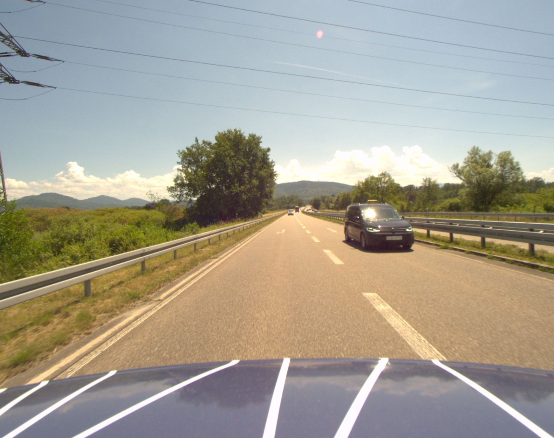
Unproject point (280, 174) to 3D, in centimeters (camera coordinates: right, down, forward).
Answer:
(69, -824, 5324)

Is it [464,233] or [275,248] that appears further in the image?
[275,248]

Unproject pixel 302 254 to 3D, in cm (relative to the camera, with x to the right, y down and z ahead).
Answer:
(97, 134, 1095)

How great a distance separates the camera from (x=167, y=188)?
4811 cm

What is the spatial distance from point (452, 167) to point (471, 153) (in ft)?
16.8

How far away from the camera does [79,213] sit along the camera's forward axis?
41.2 m

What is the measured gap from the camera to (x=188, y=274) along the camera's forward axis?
25.8 ft

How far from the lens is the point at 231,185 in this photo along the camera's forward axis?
4929 centimetres

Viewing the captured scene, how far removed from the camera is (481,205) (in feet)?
139

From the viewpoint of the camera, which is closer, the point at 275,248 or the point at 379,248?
the point at 379,248

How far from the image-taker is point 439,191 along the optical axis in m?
63.0

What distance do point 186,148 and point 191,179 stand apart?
9098 mm

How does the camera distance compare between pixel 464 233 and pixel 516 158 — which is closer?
pixel 464 233

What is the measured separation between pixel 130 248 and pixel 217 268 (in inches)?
239

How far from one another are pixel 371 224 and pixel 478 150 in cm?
4400

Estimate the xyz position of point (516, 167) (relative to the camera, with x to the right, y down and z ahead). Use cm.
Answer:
(3381, -720, 3951)

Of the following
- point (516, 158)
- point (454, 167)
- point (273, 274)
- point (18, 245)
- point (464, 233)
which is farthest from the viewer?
point (454, 167)

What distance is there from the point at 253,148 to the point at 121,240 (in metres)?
40.7

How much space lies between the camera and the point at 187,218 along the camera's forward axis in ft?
169

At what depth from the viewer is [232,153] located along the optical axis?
4666 centimetres

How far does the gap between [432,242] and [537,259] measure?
4896 millimetres

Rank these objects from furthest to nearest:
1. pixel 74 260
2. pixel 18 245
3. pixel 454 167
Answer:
1. pixel 454 167
2. pixel 18 245
3. pixel 74 260

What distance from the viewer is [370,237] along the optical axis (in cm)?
1277
